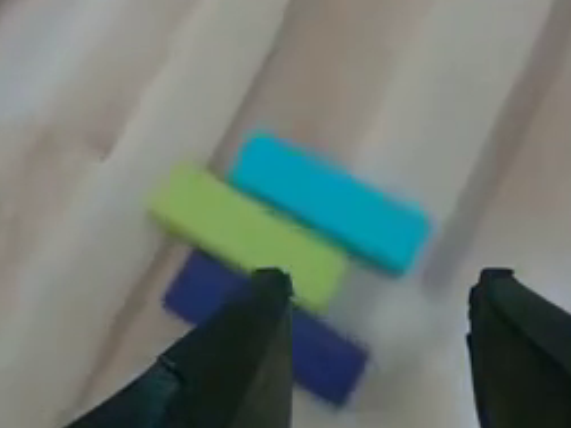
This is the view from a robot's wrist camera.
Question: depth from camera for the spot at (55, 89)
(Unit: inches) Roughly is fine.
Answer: About 12 inches

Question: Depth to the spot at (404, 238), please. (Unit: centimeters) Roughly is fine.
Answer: About 27 centimeters

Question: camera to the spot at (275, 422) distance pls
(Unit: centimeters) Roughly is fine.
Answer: About 9 centimeters

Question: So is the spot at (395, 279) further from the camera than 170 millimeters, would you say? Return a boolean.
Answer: True

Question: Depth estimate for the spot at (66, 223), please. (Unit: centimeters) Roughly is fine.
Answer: About 29 centimeters

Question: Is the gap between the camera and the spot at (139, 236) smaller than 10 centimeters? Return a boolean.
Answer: False

